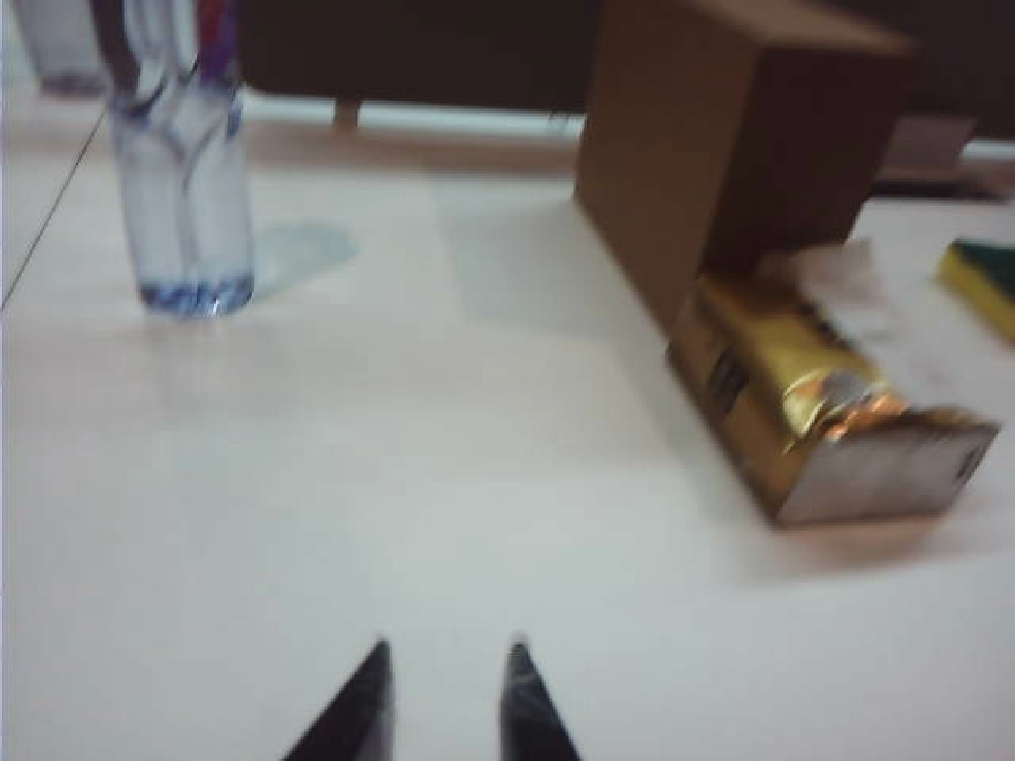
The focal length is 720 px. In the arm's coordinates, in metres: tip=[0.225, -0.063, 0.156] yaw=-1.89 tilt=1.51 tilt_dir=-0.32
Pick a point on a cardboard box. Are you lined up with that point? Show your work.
Cardboard box: at (741, 114)
Where the gripper would land if lowered vertically: below the image
Offset right in the image ≈ 0.113 m
Offset up in the image ≈ 0.315 m
Image right, in the arm's axes = (cos(yaw), sin(yaw)) = (cos(-1.89), sin(-1.89)) = (-0.314, -0.949)
Image up, in the arm's axes = (-sin(yaw), cos(yaw)) = (0.949, -0.314)
Move = offset right × image right + offset up × image up = 0.113 × (-0.314, -0.949) + 0.315 × (0.949, -0.314) = (0.263, -0.206) m
New position = tip + move = (0.225, -0.063) + (0.263, -0.206) = (0.488, -0.269) m
Distance to move = √(0.263² + (-0.206)²) = 0.334 m
Lined up (within 0.02 m)? 0.334 ≥ 0.02, so no
